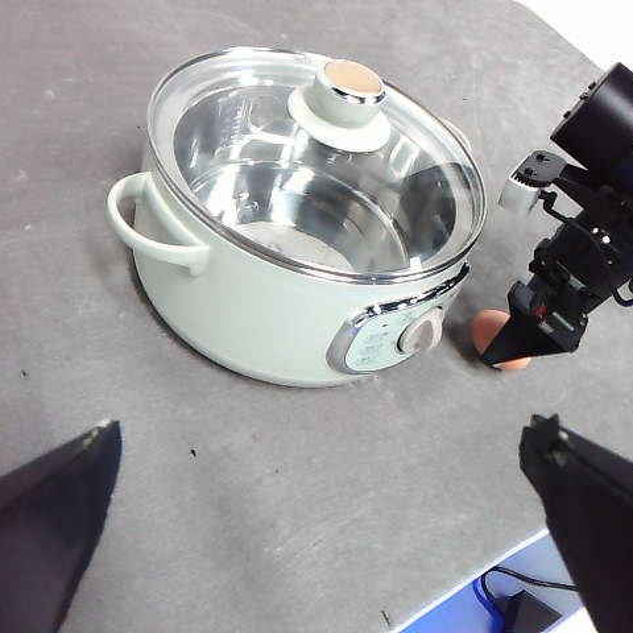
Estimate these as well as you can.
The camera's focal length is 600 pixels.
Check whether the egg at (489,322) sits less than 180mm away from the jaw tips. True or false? False.
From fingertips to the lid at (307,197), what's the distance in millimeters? 414mm.
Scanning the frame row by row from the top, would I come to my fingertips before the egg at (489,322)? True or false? False.
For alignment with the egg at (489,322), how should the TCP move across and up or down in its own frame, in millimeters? 140mm to the right / 111mm down.
